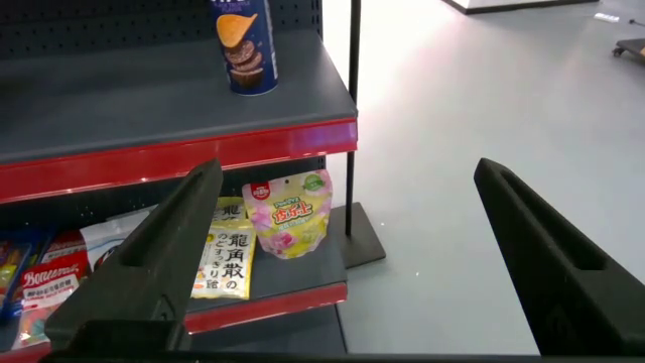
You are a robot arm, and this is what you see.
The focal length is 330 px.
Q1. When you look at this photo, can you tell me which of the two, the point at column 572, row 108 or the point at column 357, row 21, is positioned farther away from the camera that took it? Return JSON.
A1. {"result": "point at column 572, row 108"}

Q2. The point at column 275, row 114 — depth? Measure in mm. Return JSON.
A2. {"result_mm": 398}

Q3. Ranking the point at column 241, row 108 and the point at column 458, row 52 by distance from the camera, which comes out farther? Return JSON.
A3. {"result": "point at column 458, row 52"}

